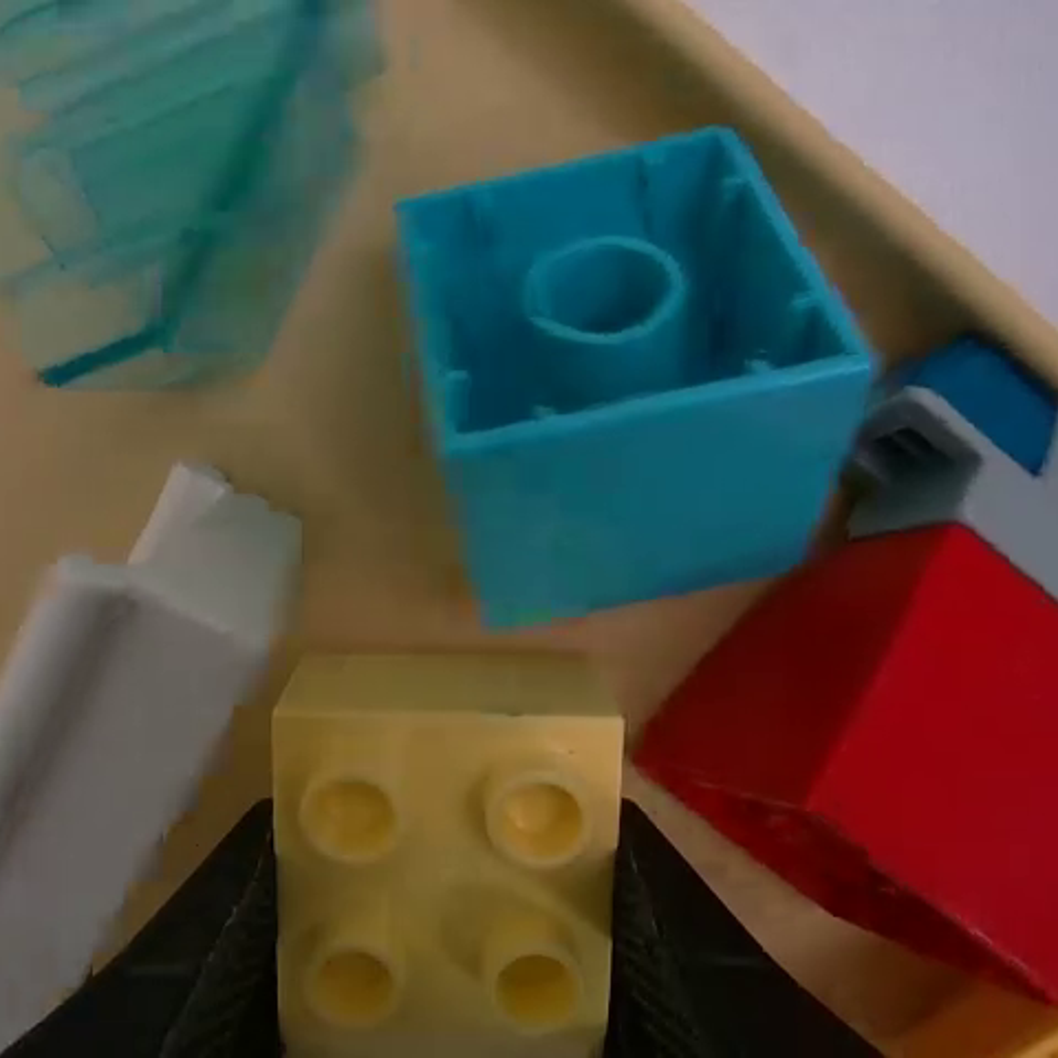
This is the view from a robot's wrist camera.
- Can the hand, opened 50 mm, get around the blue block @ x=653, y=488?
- yes
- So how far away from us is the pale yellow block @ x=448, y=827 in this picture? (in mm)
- 78 mm
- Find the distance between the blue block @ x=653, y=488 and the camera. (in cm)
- 7.0 cm
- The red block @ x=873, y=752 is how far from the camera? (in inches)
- 2.8 in
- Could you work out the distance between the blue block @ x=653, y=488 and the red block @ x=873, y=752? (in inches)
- 1.1 in
